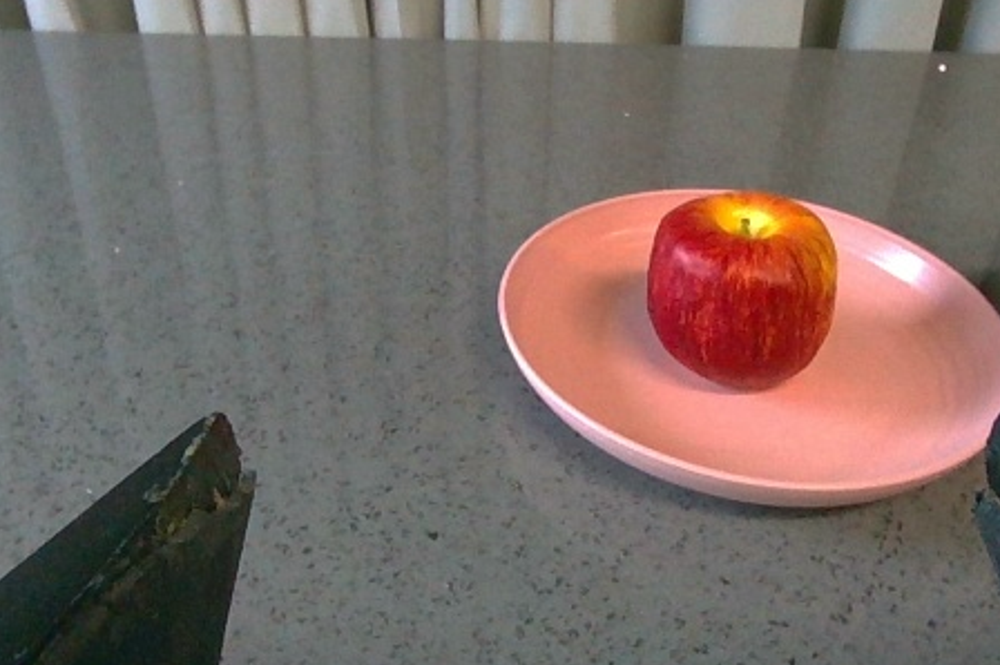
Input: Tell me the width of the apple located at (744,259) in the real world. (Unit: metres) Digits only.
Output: 0.064
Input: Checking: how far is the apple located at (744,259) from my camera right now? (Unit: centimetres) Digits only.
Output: 30.3
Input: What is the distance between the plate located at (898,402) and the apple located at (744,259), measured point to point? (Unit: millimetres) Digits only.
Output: 90
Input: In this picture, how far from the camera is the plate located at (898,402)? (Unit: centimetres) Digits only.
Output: 33.2
